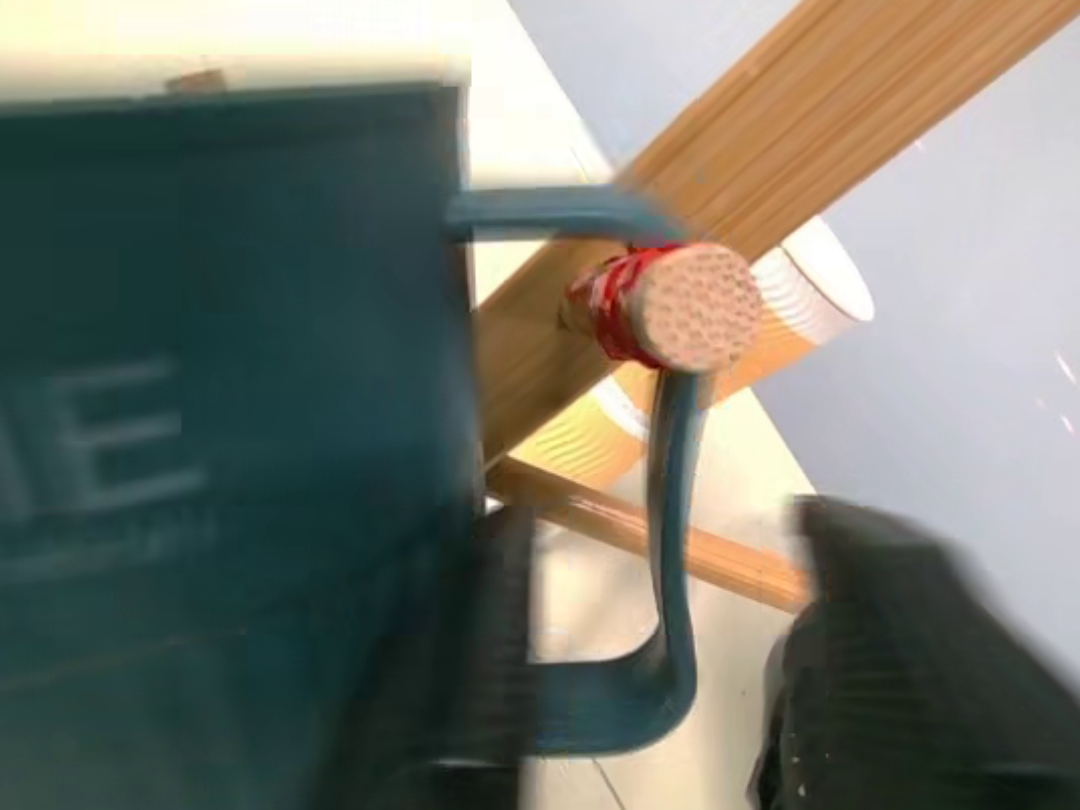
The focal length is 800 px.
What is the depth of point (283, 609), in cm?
7.7
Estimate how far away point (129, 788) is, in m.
0.08
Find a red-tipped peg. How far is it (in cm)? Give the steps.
Location: (684, 309)
Endpoints: (663, 246), (663, 369)
Size in pixels = 369 − 246 = 123 px
True size ≈ 1.2 cm
Depth = focal length × true size / size in pixels = 800 × 1.2 / 123 = 7.8 cm
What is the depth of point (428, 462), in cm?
8.3
